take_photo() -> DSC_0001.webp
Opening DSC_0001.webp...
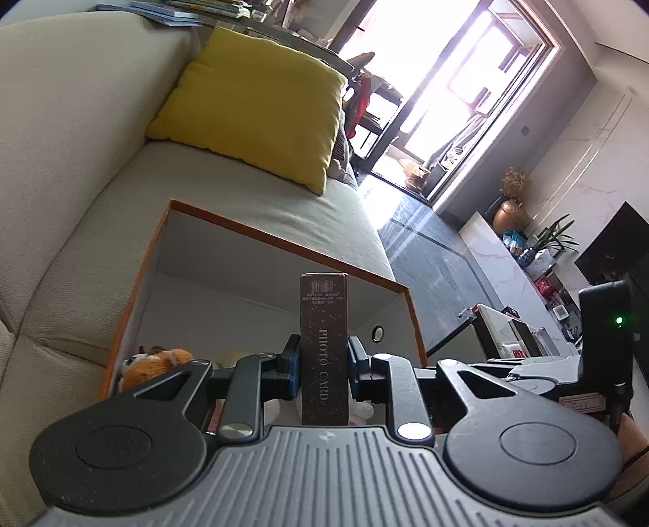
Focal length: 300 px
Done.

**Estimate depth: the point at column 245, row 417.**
About 6.7 centimetres.

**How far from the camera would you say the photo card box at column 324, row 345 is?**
About 12.2 centimetres.

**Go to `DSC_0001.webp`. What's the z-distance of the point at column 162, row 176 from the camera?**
About 43.2 centimetres.

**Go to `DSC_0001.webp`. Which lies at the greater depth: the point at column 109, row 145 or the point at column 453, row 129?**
The point at column 453, row 129.

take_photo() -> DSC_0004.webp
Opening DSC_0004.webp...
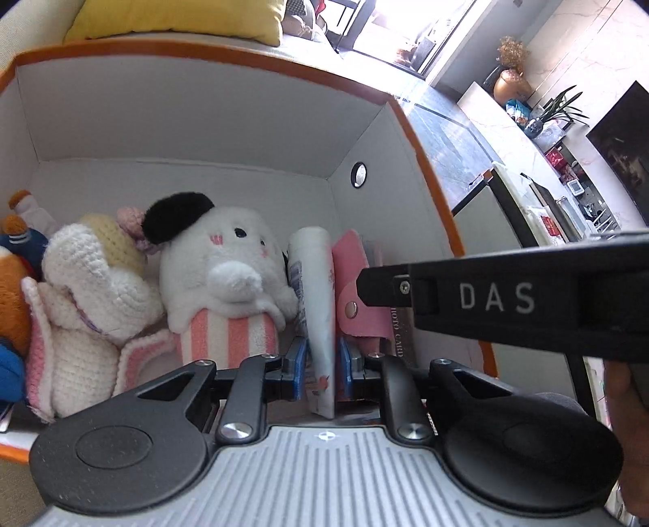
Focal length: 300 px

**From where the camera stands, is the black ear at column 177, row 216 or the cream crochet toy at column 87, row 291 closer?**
The cream crochet toy.

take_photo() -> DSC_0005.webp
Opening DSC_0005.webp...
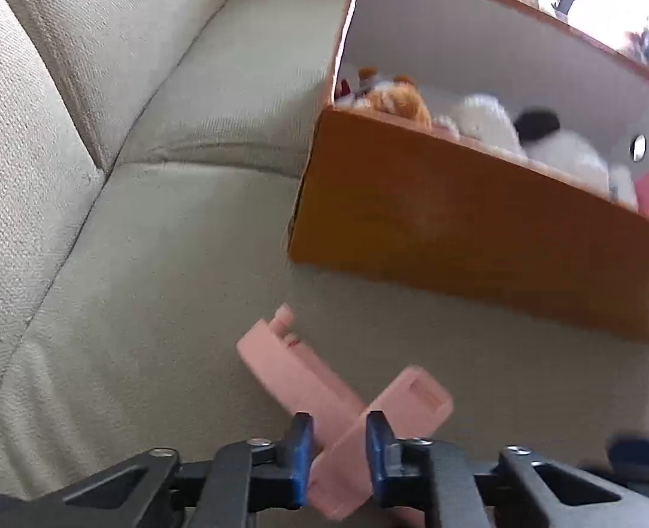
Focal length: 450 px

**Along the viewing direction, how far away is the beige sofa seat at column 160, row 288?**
About 23.2 centimetres.

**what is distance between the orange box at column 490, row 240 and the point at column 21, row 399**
About 25.3 centimetres.

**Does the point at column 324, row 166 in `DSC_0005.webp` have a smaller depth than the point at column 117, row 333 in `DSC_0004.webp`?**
Nope.

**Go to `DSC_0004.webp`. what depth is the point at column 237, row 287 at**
About 12.9 centimetres.

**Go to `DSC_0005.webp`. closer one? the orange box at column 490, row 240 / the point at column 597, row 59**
The orange box at column 490, row 240.

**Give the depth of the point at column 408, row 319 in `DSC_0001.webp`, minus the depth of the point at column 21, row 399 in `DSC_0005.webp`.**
16.3 centimetres.

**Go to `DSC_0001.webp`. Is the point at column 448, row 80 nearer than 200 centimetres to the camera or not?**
Nope.

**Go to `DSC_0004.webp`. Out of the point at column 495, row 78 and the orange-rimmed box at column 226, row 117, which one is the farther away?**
The point at column 495, row 78.

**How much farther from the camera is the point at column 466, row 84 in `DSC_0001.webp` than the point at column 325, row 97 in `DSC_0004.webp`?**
224.3 centimetres.

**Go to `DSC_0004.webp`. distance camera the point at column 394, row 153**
About 20.0 centimetres.

